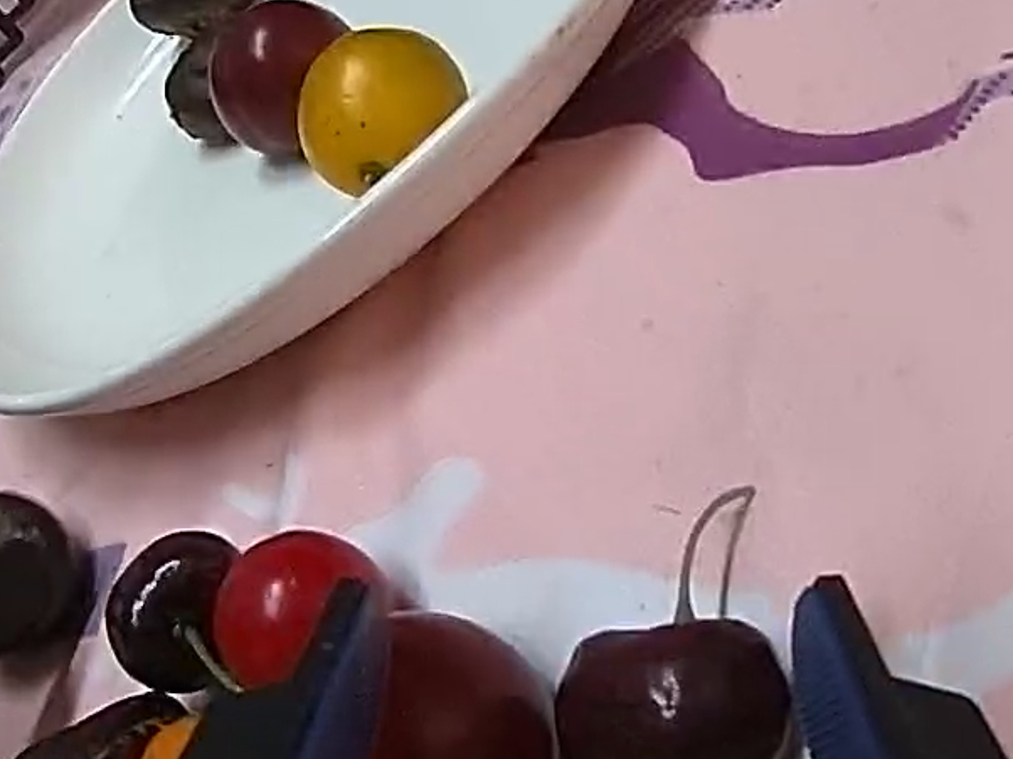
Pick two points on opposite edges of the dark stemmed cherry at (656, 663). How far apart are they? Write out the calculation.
Physical span ~ 2.6 cm
Edge pixels: (563, 680), (769, 644)
Span in pixels = sqrt((769 - 563)**2 + (680 - 644)**2) = 209 px
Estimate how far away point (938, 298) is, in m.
0.15
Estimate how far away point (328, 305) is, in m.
0.19
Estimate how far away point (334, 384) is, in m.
0.21
